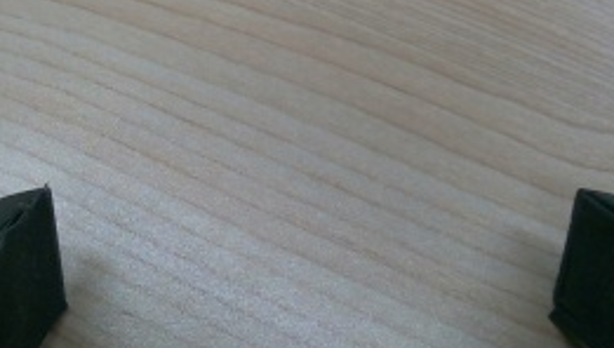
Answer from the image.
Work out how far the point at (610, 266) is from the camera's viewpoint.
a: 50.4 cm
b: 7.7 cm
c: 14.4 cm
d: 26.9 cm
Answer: b
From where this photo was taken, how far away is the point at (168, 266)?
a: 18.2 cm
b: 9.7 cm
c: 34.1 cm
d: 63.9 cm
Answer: b
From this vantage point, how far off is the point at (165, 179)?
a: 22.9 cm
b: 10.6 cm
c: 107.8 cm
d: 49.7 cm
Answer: b
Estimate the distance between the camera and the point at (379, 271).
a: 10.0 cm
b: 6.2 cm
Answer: a
